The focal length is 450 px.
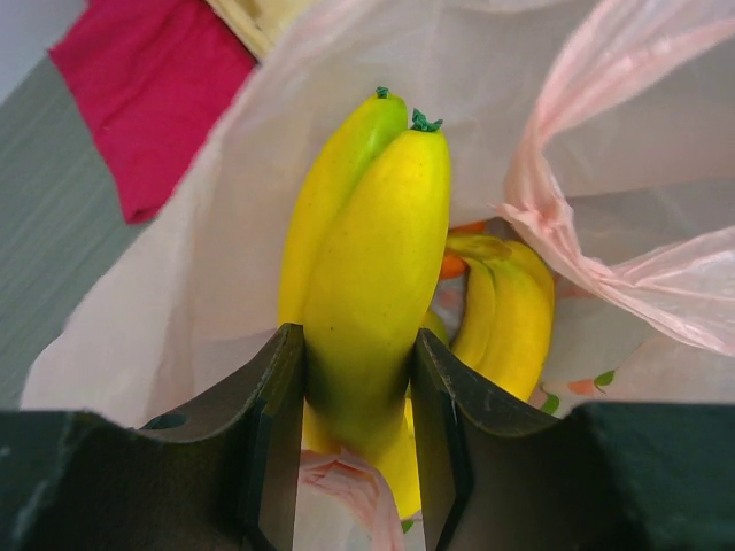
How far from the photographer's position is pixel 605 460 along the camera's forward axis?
0.111 feet

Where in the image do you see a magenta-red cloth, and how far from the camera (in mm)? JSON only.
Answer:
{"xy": [149, 80], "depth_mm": 401}

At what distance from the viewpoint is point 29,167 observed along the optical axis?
0.441m

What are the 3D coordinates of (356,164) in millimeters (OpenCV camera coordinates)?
(-3, -31, 123)

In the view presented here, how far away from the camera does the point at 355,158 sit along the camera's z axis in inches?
4.85

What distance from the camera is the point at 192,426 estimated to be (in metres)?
0.066

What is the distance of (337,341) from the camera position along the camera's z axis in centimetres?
12.3

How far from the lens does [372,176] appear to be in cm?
11.7

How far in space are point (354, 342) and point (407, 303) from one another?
0.018 meters

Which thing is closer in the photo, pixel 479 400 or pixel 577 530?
pixel 577 530

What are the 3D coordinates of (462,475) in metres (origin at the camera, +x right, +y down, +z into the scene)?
(0.014, 0.030, 0.067)

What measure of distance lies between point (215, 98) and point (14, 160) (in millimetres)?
225

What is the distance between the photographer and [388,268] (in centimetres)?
11.6

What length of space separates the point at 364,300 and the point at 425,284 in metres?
0.017

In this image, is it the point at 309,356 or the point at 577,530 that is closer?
the point at 577,530

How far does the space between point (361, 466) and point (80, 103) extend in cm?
43.5

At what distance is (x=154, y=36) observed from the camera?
1.279ft

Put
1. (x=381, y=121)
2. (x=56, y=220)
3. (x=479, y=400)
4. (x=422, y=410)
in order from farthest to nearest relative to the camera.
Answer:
(x=56, y=220) > (x=381, y=121) > (x=422, y=410) > (x=479, y=400)
